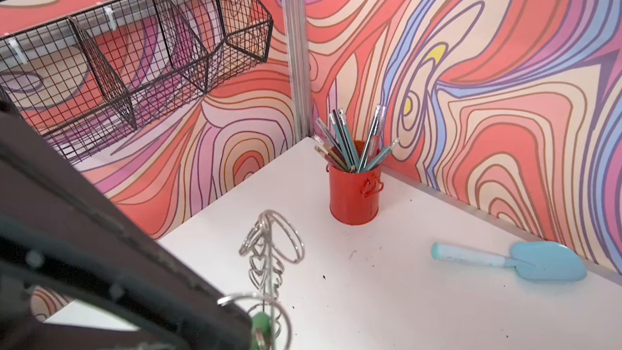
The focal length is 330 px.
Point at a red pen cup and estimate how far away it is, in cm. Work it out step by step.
Pixel: (354, 189)
Endpoints: (329, 194), (378, 195)
Span in the image = √((378 - 329)² + (195 - 194)²) = 49 px
Actual span ≈ 8.5 cm
Depth = focal length · actual span / span in the image = 330 · 8.5 / 49 = 57.2 cm
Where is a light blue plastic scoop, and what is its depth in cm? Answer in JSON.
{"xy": [541, 260], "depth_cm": 49.4}
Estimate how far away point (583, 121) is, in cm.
44.7
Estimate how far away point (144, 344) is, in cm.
8.2
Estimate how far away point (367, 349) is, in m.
0.458
